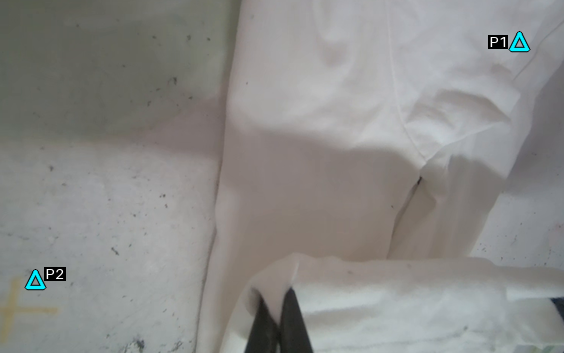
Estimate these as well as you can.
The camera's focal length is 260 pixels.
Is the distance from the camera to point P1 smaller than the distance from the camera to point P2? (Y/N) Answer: N
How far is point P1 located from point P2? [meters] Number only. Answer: 0.299
